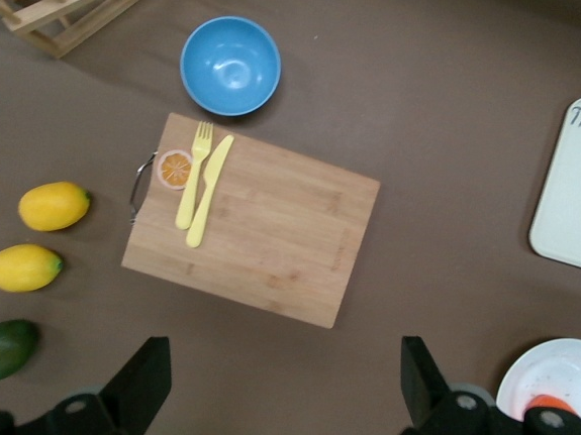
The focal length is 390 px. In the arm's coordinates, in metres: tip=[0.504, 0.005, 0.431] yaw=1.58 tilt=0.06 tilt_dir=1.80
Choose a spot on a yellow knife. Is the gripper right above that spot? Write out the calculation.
Yellow knife: pixel (217, 159)
Where the gripper would land: (288, 217)
Offset right in the picture ≈ -0.102 m
Offset up in the picture ≈ 0.087 m
Picture right, in the arm's axes = (cos(yaw), sin(yaw)) = (cos(1.58), sin(1.58)) = (-0.009, 1.000)
Picture up, in the arm's axes = (-sin(yaw), cos(yaw)) = (-1.000, -0.009)
Move = offset right × picture right + offset up × picture up = -0.102 × (-0.009, 1.000) + 0.087 × (-1.000, -0.009) = (-0.086, -0.103) m
Goal = tip + move = (0.504, 0.005) + (-0.086, -0.103) = (0.418, -0.098) m
Distance to move = √((-0.086)² + (-0.103)²) = 0.134 m
Lined up (within 0.02 m)? 0.134 ≥ 0.02, so no
